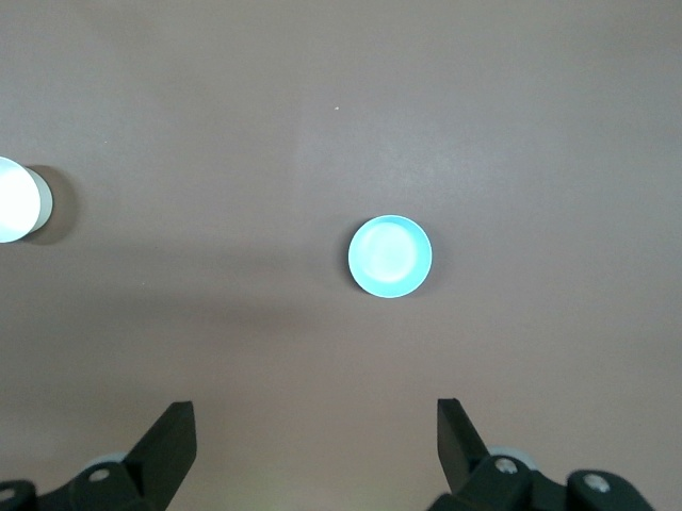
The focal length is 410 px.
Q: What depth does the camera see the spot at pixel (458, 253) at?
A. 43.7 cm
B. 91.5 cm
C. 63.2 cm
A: C
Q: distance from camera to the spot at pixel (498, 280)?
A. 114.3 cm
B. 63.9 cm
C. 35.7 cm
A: B
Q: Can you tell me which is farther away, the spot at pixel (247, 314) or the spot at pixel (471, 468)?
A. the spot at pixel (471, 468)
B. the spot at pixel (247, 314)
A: B
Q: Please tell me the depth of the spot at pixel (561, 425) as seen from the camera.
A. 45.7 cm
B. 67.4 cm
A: B
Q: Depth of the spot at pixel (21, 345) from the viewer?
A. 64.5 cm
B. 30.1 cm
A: A
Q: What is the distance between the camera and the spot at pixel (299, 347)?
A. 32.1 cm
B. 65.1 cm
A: B
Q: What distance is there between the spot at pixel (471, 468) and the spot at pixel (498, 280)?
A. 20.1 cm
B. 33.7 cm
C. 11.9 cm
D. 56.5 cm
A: D
